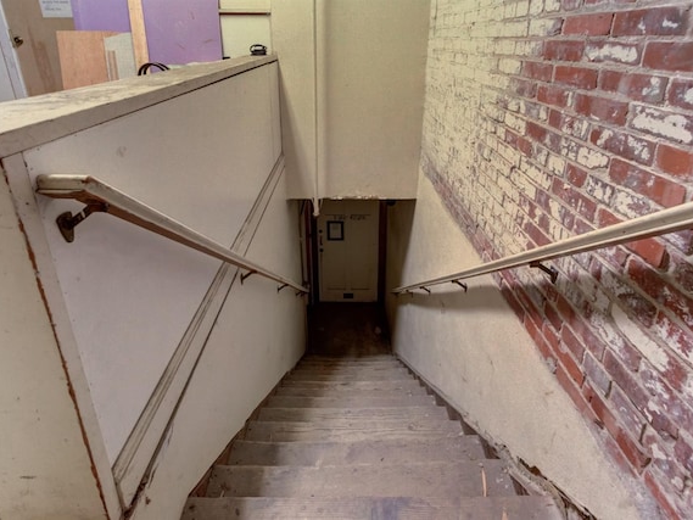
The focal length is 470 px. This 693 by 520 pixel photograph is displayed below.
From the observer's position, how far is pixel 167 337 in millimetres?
1411

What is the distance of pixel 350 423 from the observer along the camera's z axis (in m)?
2.66

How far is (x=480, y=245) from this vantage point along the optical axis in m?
2.27

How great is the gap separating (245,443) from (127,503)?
1.06 metres

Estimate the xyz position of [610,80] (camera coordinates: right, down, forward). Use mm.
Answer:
(644, -437, 1153)

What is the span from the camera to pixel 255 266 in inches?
84.2

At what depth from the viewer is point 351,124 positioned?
404cm

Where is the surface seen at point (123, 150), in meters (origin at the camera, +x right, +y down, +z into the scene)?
(-0.53, -0.26, 1.11)

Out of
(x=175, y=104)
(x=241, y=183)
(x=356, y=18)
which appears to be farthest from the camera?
(x=356, y=18)

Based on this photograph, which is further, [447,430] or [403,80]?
[403,80]

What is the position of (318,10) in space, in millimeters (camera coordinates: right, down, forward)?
(-217, -1934, 3647)

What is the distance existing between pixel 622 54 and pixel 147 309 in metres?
1.34

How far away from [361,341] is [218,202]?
4.59m

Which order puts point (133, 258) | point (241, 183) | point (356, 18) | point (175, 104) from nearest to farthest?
point (133, 258) < point (175, 104) < point (241, 183) < point (356, 18)

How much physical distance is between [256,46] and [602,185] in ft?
10.2

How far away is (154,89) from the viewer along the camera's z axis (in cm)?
131

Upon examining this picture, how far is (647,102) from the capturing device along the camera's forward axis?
40.3 inches

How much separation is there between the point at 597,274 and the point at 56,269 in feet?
4.05

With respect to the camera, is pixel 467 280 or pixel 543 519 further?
pixel 467 280

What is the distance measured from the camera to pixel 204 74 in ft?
5.94

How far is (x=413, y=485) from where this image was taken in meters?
1.85

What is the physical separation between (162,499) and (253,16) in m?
3.58

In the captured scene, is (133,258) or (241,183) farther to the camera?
(241,183)
